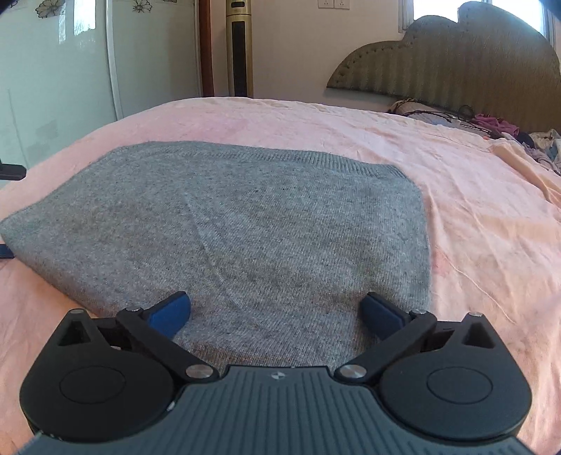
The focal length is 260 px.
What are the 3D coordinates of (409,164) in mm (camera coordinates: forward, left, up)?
(304, -175, 92)

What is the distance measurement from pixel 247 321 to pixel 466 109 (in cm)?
154.2

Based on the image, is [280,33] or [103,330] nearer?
[103,330]

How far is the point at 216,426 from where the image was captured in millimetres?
39

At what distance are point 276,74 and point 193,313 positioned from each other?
1.460 meters

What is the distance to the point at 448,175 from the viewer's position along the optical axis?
0.281m

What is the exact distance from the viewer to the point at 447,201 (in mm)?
229

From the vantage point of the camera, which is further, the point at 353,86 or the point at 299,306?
the point at 353,86

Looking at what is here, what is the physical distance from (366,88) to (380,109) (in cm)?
14.2

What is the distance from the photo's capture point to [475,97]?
95.0 cm

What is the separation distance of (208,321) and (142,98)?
3.951 feet

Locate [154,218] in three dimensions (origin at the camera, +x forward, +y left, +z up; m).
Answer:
(0.187, 0.095, 0.012)

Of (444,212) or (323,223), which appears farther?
(444,212)

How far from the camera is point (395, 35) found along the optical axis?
94.4cm

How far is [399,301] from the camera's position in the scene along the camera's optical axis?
13.1cm

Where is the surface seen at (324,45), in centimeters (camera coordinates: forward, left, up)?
(108.7, -24.9, 98.9)

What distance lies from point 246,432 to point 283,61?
151.6 cm

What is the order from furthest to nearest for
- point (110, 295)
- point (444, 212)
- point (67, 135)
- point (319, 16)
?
point (319, 16), point (67, 135), point (444, 212), point (110, 295)

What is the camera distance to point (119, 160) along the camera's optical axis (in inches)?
11.09

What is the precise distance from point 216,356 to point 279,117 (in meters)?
0.487

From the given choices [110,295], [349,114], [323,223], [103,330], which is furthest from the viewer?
[349,114]

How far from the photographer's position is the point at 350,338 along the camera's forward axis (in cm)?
11.8

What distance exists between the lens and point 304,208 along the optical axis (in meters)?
0.192
